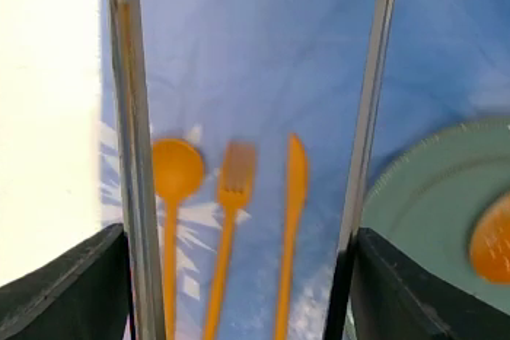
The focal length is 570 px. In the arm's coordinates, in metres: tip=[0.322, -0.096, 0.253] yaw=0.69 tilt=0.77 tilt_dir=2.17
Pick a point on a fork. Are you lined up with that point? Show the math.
Fork: pixel (238, 170)
Where the gripper would land if lowered straight down: (227, 154)
Gap right in the picture: about 0.007 m
Gap up in the picture: about -0.010 m
Picture right, in the arm's axes = (cos(yaw), sin(yaw)) = (cos(0.69), sin(0.69)) = (0.771, 0.637)
Picture up, in the arm's axes = (-sin(yaw), cos(yaw)) = (-0.637, 0.771)
Move = gap right * picture right + gap up * picture up = 0.007 * (0.771, 0.637) + (-0.010) * (-0.637, 0.771) = (0.012, -0.003) m
Target = tip + move = (0.322, -0.096) + (0.012, -0.003) = (0.334, -0.099) m
Distance to move = sqrt(0.012^2 + (-0.003)^2) = 0.012 m
Lined up (within 0.02 m)? 0.012 < 0.02, so yes
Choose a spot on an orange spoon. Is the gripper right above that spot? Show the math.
Orange spoon: pixel (177, 161)
Where the gripper would land if lowered straight down: (227, 154)
Gap right in the picture: about -0.032 m
Gap up in the picture: about -0.003 m
Picture right, in the arm's axes = (cos(yaw), sin(yaw)) = (cos(0.69), sin(0.69)) = (0.771, 0.637)
Picture up, in the arm's axes = (-sin(yaw), cos(yaw)) = (-0.637, 0.771)
Move = gap right * picture right + gap up * picture up = -0.032 * (0.771, 0.637) + (-0.003) * (-0.637, 0.771) = (-0.023, -0.023) m
Target = tip + move = (0.322, -0.096) + (-0.023, -0.023) = (0.299, -0.119) m
Distance to move = sqrt((-0.023)^2 + (-0.023)^2) = 0.033 m
Lined up (within 0.02 m)? 0.033 >= 0.02, so no
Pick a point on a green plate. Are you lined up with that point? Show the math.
Green plate: pixel (426, 202)
Where the gripper would land if lowered straight down: (227, 154)
Gap right in the picture: about 0.134 m
Gap up in the picture: about -0.032 m
Picture right, in the arm's axes = (cos(yaw), sin(yaw)) = (cos(0.69), sin(0.69)) = (0.771, 0.637)
Picture up, in the arm's axes = (-sin(yaw), cos(yaw)) = (-0.637, 0.771)
Move = gap right * picture right + gap up * picture up = 0.134 * (0.771, 0.637) + (-0.032) * (-0.637, 0.771) = (0.124, 0.061) m
Target = tip + move = (0.322, -0.096) + (0.124, 0.061) = (0.446, -0.035) m
Distance to move = sqrt(0.124^2 + 0.061^2) = 0.138 m
Lined up (within 0.02 m)? 0.138 >= 0.02, so no
